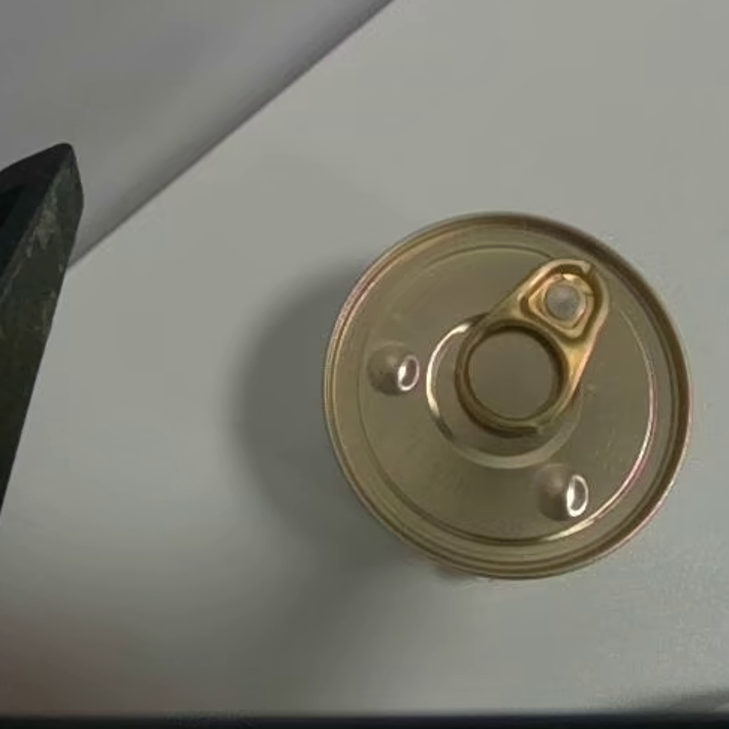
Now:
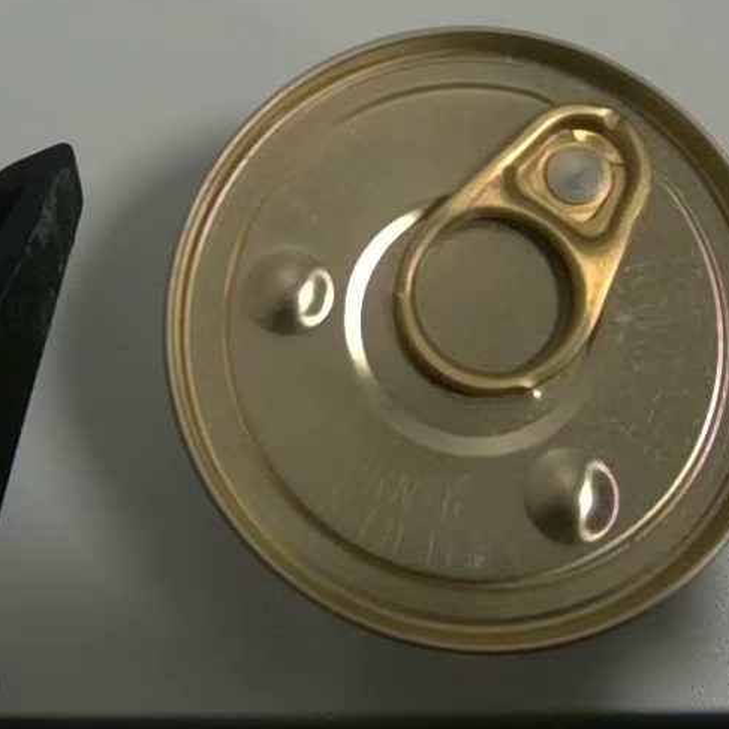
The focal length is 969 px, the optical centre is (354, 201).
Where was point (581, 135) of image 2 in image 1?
[568, 277]
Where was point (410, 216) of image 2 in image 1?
[465, 325]
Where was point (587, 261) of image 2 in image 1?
[570, 352]
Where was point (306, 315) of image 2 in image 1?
[402, 383]
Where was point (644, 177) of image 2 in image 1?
[605, 302]
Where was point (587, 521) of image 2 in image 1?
[570, 507]
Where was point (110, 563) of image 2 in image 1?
[269, 550]
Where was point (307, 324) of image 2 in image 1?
[403, 389]
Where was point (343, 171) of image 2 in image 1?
[425, 297]
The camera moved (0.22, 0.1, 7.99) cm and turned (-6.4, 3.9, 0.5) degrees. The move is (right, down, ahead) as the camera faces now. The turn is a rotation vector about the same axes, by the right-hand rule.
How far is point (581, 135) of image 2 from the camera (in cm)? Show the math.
In image 1: (568, 277)
Lens distortion: small
Corrected for the turn = (568, 277) rotated by (6.4, -3.9, -0.5) degrees = (499, 167)
Shift in x = 499 − 581 = -82 px
Pixels from centre = 499 − 354 = 145 px
Depth = (focal length × move right − pixels from centre × move ahead) ÷ shift = (969 × 0.22 − 145 × 7.99) ÷ (-82) = (213.18 − 1158.55) ÷ (-82) = -945.37 ÷ (-82) = 11.5 cm
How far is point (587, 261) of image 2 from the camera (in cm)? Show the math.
In image 1: (570, 352)
Lens distortion: small
Corrected for the turn = (570, 352) rotated by (6.4, -3.9, -0.5) degrees = (500, 240)
Shift in x = 500 − 587 = -87 px
Pixels from centre = 500 − 354 = 146 px
Depth = (focal length × move right − pixels from centre × move ahead) ÷ shift = (969 × 0.22 − 146 × 7.99) ÷ (-87) = (213.18 − 1166.54) ÷ (-87) = -953.36 ÷ (-87) = 11.0 cm
